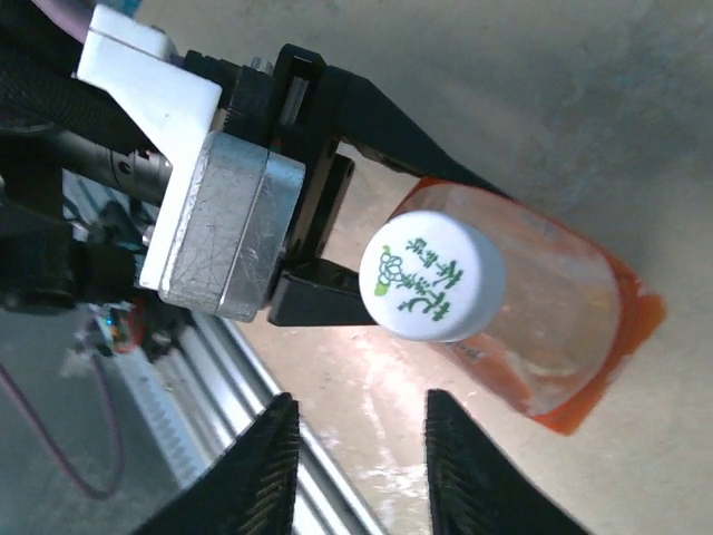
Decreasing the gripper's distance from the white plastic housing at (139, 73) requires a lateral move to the left.
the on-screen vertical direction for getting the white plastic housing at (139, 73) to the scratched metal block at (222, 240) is down
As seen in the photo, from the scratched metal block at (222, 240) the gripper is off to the right.
